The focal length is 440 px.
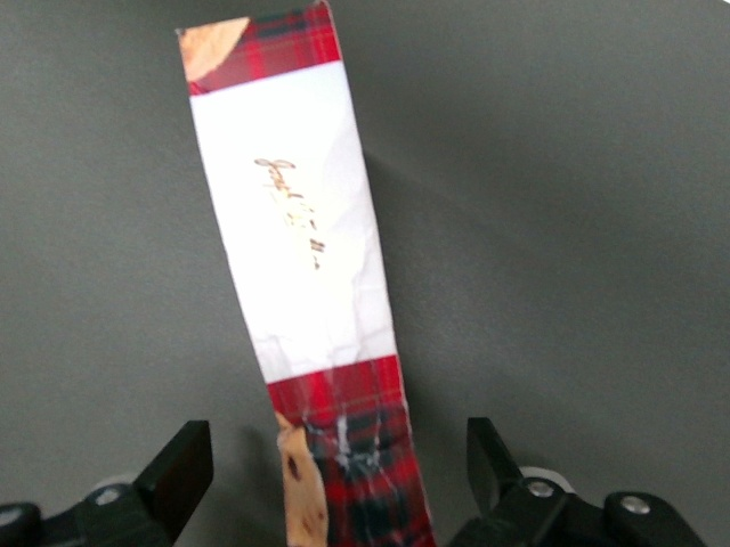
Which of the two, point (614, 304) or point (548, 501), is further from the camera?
point (614, 304)

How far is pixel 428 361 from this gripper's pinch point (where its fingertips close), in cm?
4.5

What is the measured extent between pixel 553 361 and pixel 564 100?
114 millimetres

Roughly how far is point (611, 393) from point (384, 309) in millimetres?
122

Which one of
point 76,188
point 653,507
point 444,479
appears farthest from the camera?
point 76,188

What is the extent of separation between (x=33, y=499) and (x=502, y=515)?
0.627ft

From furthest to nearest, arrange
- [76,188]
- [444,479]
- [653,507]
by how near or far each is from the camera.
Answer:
[76,188], [444,479], [653,507]

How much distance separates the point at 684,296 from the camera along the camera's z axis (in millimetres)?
182

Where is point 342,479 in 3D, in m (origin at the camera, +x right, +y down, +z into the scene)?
(-0.006, 0.050, 0.110)

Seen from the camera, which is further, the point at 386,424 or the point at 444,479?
the point at 444,479

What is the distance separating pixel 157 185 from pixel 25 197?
0.06m

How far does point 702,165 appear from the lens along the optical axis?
0.619 ft

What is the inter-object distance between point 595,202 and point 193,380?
0.19 meters

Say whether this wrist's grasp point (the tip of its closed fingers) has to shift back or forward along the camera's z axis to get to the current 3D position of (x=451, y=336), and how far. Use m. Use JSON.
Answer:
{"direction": "forward", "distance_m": 0.019}

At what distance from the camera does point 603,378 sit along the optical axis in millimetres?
178

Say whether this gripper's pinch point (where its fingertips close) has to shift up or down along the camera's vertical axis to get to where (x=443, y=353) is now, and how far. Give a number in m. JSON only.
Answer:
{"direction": "up", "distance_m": 0.022}

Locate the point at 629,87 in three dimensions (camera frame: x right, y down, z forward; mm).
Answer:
(115, -85, 195)

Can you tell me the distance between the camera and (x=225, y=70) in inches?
4.14

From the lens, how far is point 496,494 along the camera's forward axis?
0.11m

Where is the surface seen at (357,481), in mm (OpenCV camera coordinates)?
(-3, 50, 110)

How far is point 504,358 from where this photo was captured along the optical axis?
0.593 ft

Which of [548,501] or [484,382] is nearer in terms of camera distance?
[548,501]

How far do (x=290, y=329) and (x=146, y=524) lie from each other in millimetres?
49

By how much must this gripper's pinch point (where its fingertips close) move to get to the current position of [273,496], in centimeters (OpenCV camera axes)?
(-2.6, 3.5, 1.4)

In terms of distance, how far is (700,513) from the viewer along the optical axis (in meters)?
0.17

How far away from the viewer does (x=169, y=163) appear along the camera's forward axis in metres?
0.20

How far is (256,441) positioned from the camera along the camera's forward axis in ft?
0.59
